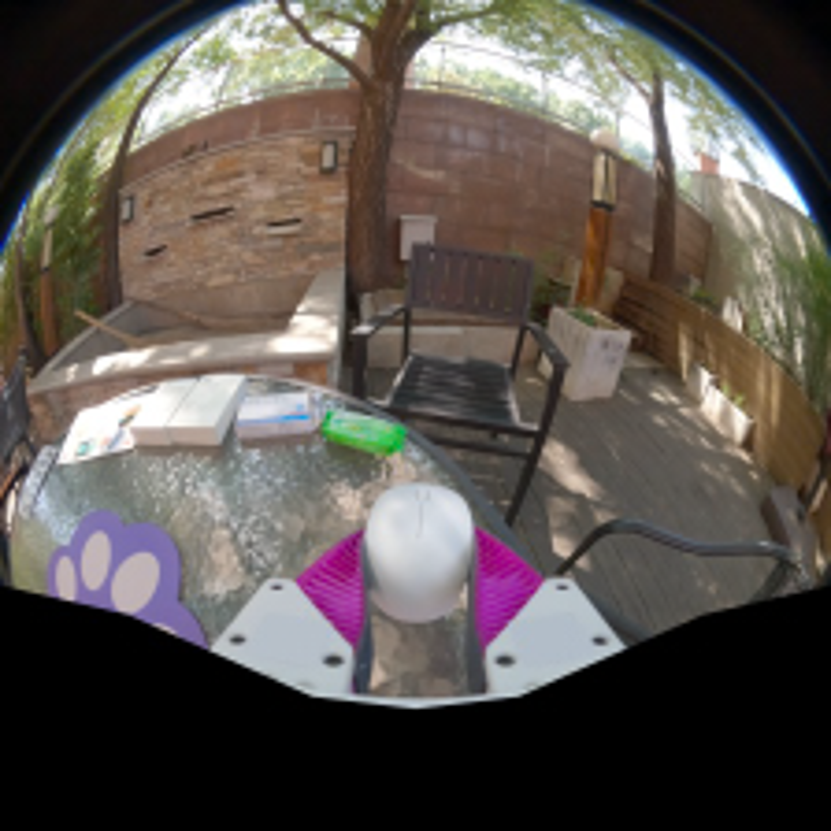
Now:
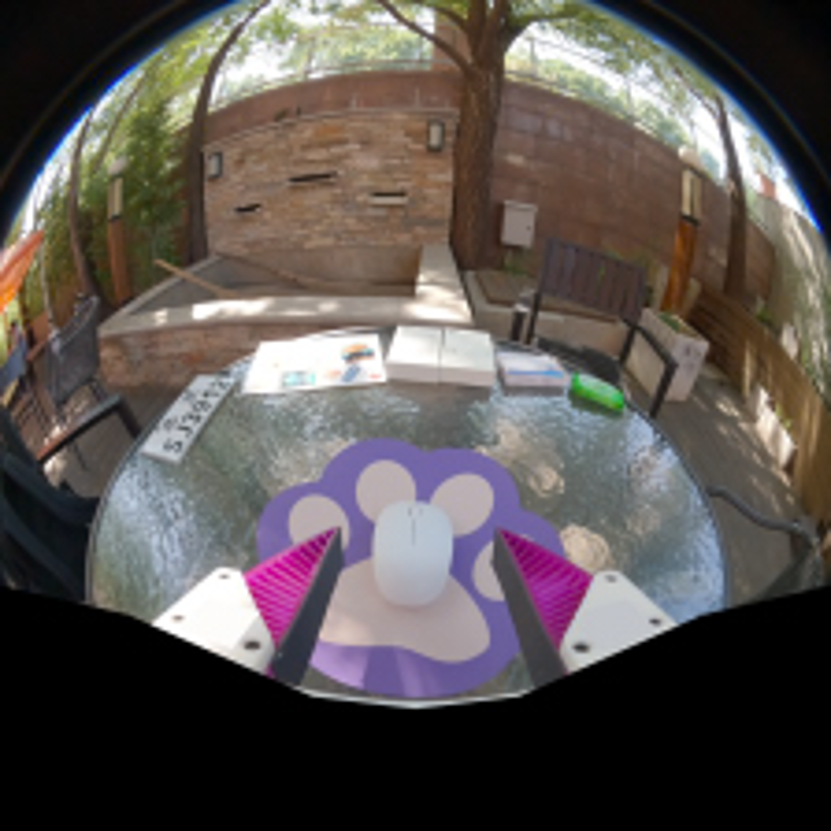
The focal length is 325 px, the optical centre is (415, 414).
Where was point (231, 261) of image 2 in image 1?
[142, 306]
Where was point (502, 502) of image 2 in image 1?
[163, 587]
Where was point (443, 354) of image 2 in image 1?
[178, 411]
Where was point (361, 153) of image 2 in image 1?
[257, 184]
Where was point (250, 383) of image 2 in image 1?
[63, 453]
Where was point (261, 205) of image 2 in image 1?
[167, 247]
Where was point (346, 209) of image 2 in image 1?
[243, 243]
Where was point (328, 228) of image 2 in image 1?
[227, 264]
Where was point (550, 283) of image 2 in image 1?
[422, 295]
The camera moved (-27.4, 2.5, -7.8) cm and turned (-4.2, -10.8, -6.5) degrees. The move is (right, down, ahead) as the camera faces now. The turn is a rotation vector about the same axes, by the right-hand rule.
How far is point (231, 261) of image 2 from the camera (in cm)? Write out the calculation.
In image 1: (142, 306)
Lens distortion: too large to triangulate
Depth by eye ≈ 278.4 cm
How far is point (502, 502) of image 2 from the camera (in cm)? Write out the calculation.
In image 1: (163, 587)
Lens distortion: too large to triangulate
Depth by eye ≈ 29.7 cm
